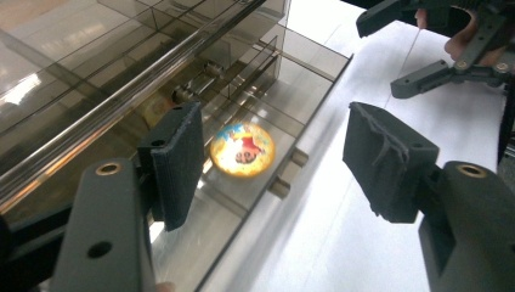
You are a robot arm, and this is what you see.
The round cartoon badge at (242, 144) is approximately 4.3 cm in width.
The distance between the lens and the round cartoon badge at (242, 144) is 18.0 cm.
